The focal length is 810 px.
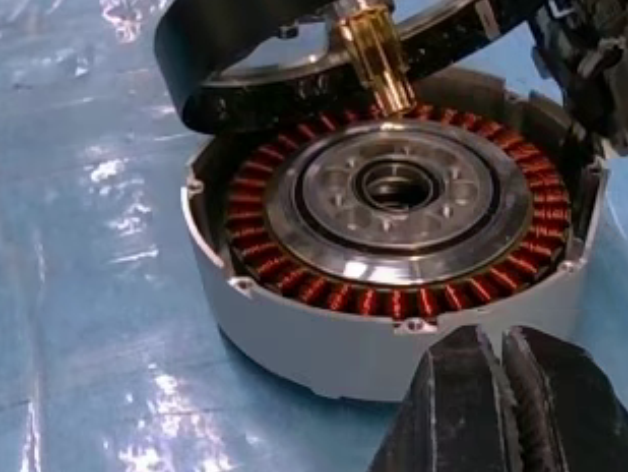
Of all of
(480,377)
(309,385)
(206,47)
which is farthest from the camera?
(309,385)

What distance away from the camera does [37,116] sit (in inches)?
10.11

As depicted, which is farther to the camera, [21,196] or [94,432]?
[21,196]

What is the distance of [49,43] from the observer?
0.288m

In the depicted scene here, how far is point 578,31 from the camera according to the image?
0.498ft

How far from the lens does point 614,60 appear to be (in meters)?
0.142

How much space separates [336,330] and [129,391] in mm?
60

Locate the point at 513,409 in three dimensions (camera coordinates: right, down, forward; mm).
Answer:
(20, 17, 78)

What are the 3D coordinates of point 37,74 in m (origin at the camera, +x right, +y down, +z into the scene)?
(-0.089, -0.052, 0.274)

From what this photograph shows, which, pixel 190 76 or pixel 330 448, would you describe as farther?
pixel 330 448

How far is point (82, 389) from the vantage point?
18.4 cm

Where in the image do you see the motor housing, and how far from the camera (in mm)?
[370, 247], 160 mm

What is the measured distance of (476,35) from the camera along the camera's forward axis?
174 millimetres

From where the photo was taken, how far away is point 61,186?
9.14 inches

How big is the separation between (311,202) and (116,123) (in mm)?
104

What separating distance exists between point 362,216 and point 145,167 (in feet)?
0.300

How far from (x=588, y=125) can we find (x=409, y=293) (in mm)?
54

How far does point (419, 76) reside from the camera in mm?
182
